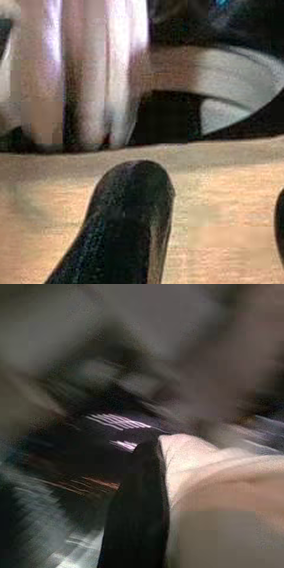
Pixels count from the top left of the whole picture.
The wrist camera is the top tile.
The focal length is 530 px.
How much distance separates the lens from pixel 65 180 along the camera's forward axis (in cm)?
41.1

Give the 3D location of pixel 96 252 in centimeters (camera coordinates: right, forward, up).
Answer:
(-0.6, 6.9, -1.4)

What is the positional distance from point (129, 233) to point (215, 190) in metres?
0.324

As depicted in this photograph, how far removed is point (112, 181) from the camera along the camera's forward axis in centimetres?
9.4

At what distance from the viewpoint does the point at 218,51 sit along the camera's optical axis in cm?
80.6

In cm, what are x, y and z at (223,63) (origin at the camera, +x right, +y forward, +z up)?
(12.5, 80.7, 12.2)

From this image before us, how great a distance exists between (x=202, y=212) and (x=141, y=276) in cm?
33.3

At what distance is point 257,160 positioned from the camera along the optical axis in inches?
15.65

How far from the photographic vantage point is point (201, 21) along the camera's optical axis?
725 mm

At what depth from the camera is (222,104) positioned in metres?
0.863

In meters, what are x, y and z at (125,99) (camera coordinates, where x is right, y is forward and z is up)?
(-0.015, 0.474, 0.038)

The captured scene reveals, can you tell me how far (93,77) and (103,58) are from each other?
20 mm

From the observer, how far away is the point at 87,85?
1.539ft

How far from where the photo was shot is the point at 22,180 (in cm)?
42.1

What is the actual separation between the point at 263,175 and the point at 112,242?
0.331 meters

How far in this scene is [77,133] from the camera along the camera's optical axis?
49.2 centimetres

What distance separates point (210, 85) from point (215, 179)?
473mm
